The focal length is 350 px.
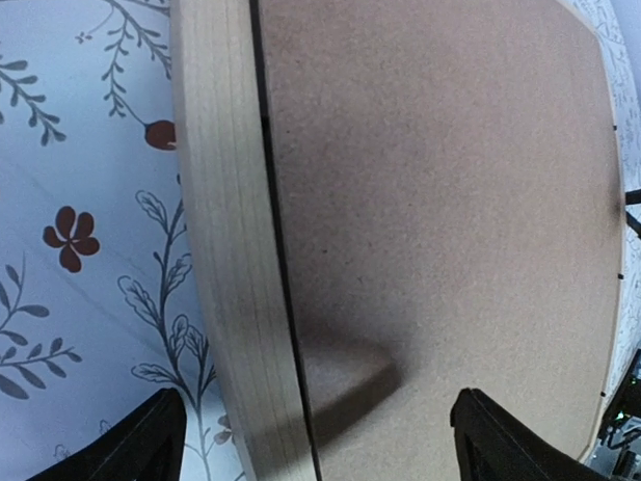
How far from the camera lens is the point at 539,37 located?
0.510 feet

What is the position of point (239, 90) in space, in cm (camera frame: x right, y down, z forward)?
(-2.0, -3.6, 7.9)

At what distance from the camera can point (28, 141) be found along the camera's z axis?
0.072 m

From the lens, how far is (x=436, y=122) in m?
0.115

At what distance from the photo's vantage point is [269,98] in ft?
0.276

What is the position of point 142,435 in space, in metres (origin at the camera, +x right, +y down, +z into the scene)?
(-0.042, 0.047, 0.069)

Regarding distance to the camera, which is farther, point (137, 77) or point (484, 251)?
point (484, 251)

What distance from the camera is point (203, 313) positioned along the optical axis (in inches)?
3.91

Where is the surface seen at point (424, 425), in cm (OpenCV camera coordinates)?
(4.1, 7.3, 12.3)

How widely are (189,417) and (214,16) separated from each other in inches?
4.58

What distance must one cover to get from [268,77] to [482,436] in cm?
10.7

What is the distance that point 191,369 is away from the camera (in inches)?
3.88

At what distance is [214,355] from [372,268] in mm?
54

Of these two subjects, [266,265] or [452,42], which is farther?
[452,42]

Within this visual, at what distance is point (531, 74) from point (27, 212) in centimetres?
22.0

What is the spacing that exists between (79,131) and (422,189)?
0.107m

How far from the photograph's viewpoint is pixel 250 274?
84 mm

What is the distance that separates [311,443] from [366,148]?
3.57 inches

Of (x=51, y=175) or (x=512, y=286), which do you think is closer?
(x=51, y=175)

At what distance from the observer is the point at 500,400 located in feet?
0.493

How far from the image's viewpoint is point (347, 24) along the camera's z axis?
0.095 meters

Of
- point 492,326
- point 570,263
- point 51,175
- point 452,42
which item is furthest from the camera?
point 570,263

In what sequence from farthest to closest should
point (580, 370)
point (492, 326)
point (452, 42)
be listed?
point (580, 370)
point (492, 326)
point (452, 42)
